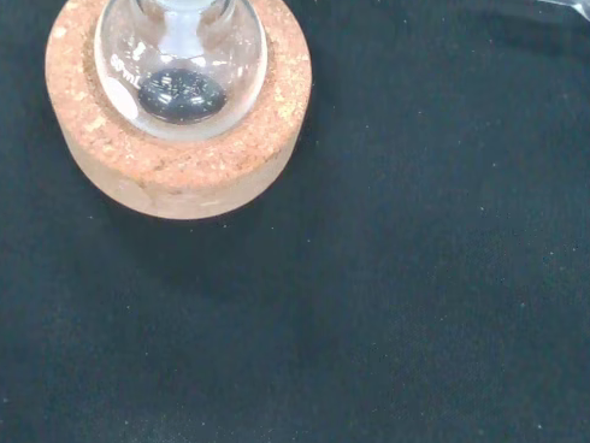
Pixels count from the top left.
From where the picture was taken, the flask @ (181, 77) is about 211 millimeters away.
The distance between the lens and the surface at (133, 120) is 213 millimeters.
The surface at (554, 405) is at a depth of 229 millimeters.
As far as I can tell, the surface at (229, 37) is 211 millimeters from the camera.
